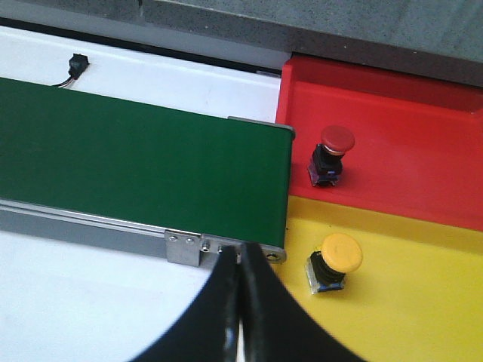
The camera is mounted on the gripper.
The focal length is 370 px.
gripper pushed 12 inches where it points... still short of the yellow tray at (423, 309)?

No

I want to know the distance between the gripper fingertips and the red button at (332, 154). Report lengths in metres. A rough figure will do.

The fingertips are 0.32 metres from the red button at (332, 154).

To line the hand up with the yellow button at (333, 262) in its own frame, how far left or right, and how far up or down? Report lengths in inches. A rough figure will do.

The in-plane displacement from the gripper axis to the yellow button at (333, 262) amounts to 3 inches to the right and 5 inches down.

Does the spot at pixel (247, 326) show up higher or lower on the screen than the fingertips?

In the camera image, the spot at pixel (247, 326) appears lower than the fingertips.

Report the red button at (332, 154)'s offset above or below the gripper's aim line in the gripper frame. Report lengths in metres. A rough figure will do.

The TCP, moving up or down in the gripper's own frame to center on the red button at (332, 154), needs to go 0.06 metres down.

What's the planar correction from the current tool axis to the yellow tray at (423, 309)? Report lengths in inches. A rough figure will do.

To center the yellow tray at (423, 309) on the tool axis, the gripper moves 7 inches to the right and 8 inches down.

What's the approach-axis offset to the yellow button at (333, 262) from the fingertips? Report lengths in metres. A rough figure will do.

Still 0.18 metres.

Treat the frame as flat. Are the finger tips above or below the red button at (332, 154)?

In the frame, the finger tips are below the red button at (332, 154).

